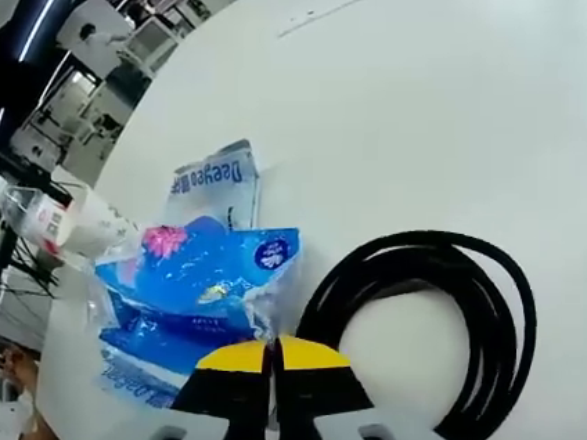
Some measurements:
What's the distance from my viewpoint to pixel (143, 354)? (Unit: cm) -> About 14.2 centimetres from the camera.
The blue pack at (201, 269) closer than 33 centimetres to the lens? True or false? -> true
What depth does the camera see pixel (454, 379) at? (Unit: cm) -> The depth is 9.8 centimetres.
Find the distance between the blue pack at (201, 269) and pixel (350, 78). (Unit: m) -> About 0.198 metres, straight-line.
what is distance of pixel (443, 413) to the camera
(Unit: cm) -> Around 9.3 centimetres.
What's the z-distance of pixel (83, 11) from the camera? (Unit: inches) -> Maybe 105.9 inches.
